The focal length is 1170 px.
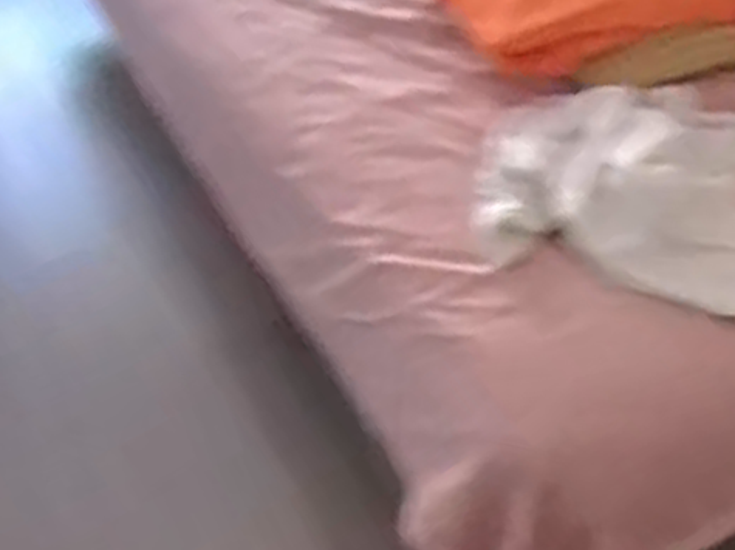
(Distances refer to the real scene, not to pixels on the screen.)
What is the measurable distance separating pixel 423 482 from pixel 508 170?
34.2 centimetres

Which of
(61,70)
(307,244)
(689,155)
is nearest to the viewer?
(689,155)

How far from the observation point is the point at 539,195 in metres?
1.247

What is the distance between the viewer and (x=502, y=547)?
3.917ft

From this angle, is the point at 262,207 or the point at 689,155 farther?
the point at 262,207

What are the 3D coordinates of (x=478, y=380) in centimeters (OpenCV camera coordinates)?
(10.7, 10.2, 111.9)

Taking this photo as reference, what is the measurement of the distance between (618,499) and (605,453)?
70 millimetres

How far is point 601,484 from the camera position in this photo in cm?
115.9

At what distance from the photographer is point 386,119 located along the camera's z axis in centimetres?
133.4

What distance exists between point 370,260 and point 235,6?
1.532 ft

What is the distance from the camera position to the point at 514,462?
113.7cm

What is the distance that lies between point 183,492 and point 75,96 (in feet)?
3.886

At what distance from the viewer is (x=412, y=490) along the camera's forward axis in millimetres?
1235

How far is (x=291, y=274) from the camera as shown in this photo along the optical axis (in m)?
1.436

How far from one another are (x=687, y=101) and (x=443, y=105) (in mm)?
272

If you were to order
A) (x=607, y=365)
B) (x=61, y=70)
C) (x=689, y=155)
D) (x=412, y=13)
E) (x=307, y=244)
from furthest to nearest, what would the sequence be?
1. (x=61, y=70)
2. (x=412, y=13)
3. (x=307, y=244)
4. (x=689, y=155)
5. (x=607, y=365)

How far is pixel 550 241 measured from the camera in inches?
46.36

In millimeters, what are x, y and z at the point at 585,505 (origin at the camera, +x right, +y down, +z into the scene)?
(220, 234, 1173)

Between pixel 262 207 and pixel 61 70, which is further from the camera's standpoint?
pixel 61 70

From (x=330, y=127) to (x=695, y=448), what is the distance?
0.533 m

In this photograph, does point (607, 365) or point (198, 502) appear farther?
point (198, 502)

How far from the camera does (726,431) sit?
1.153 m

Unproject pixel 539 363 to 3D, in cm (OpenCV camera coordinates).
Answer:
(16.3, 8.5, 110.8)
